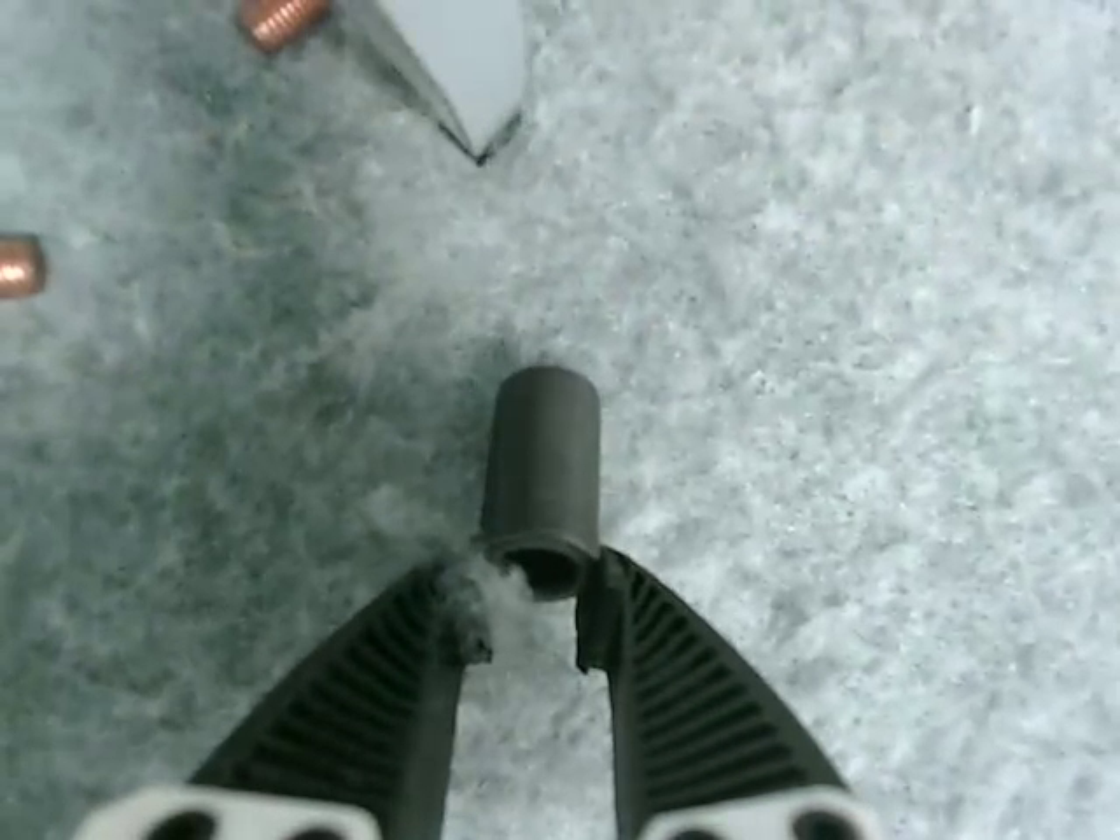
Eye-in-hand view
Question: Tell me the distance from the viewpoint to the dark sleeve at (543,464). (Unit: centimetres) Leave out the unit.
Answer: 11.2

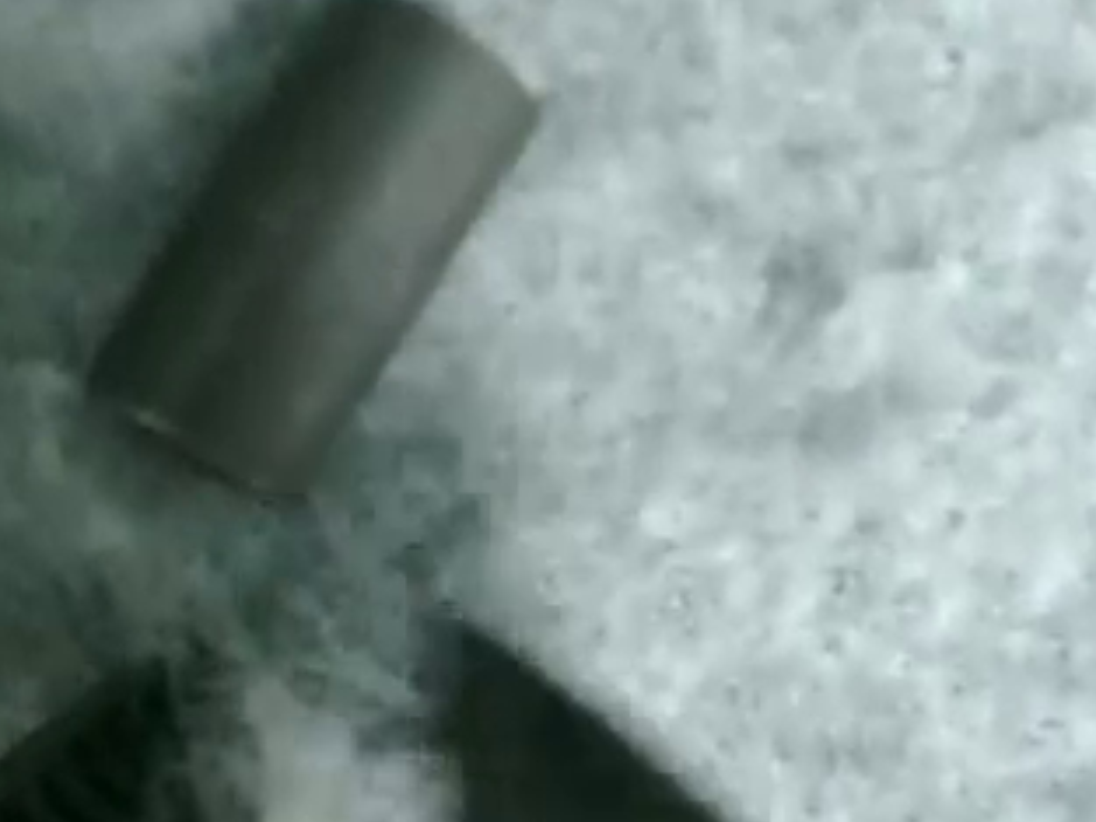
Question: Tell me the distance from the viewpoint to the black sleeve at (316,232). (Unit: centimetres) Leave out the unit.
Answer: 10.8

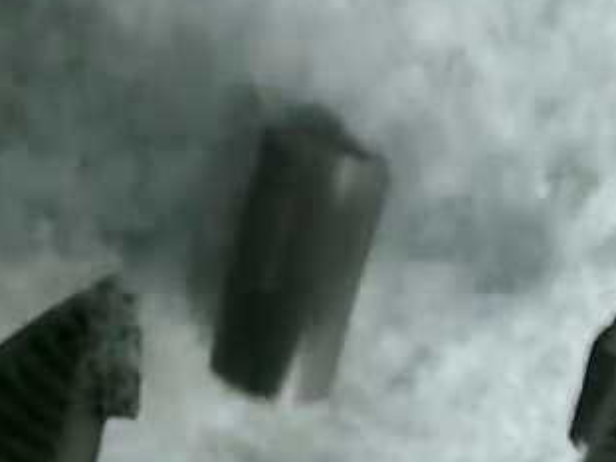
Question: Tell me the distance from the viewpoint to the sleeve at (296,256). (Unit: centimetres) Leave out the unit.
Answer: 11.8

